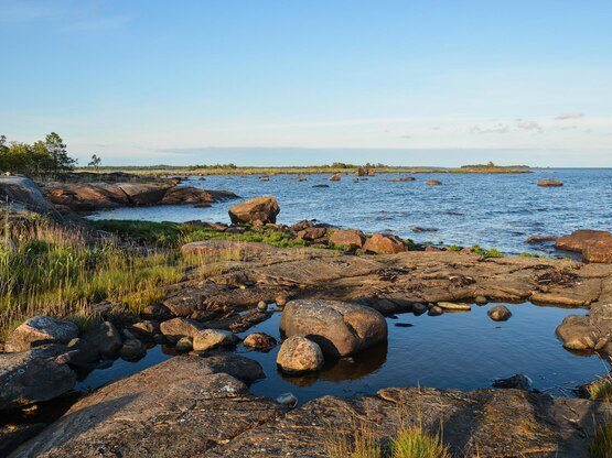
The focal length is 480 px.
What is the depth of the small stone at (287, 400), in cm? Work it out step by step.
Opposite edges: (275, 400), (298, 400)
True size ≈ 38.4 cm
Size in pixels = 298 - 275 = 23 px
Distance from the camera = focal length * true size / size in pixels = 480 * 38.4 / 23 = 801.4 cm
